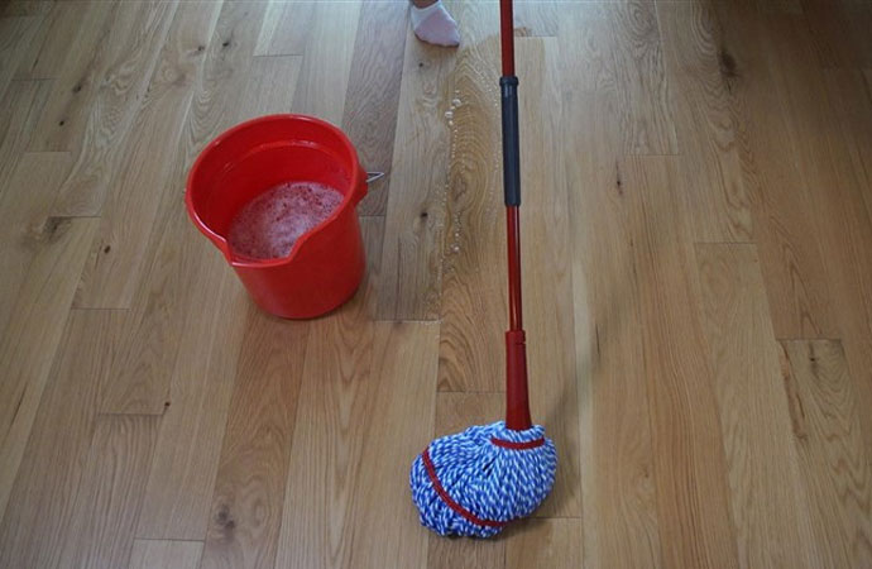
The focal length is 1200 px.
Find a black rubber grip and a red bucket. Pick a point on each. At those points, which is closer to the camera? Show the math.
Black rubber grip: pixel (511, 140), depth ≈ 170.0 cm
Red bucket: pixel (263, 171), depth ≈ 198.2 cm
Comparison: 170.0 < 198.2
Closer to the camera: black rubber grip
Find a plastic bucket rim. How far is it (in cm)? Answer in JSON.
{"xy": [303, 237], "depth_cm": 176.7}
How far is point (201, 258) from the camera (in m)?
2.07
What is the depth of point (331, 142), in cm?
190.3
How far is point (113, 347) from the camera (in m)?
1.99
